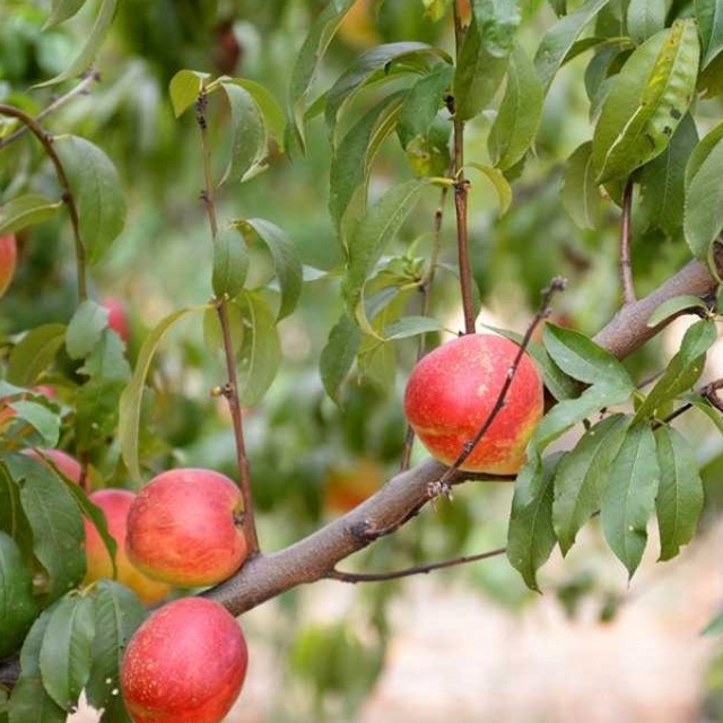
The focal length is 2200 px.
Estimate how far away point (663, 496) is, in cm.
105.6
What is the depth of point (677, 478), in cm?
105.2
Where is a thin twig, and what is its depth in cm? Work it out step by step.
Location: (227, 345)
Endpoints: (201, 93), (253, 552)
Span in the image = √((253 - 201)² + (552 - 93)²) = 462 px
Physical span ≈ 24.7 cm
Depth = focal length × physical span / span in the image = 2200 × 24.7 / 462 = 117.6 cm
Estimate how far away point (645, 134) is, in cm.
110.2
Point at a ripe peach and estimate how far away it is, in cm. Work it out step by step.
Location: (472, 401)
Endpoints: (426, 356), (524, 453)
Span in the image = √((524 - 426)² + (453 - 356)²) = 138 px
Physical span ≈ 6.8 cm
Depth = focal length × physical span / span in the image = 2200 × 6.8 / 138 = 108.4 cm
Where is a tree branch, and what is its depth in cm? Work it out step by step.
Location: (410, 569)
Endpoints: (324, 576), (504, 552)
Span in the image = √((504 - 324)² + (576 - 552)²) = 182 px
Physical span ≈ 9.6 cm
Depth = focal length × physical span / span in the image = 2200 × 9.6 / 182 = 116.0 cm
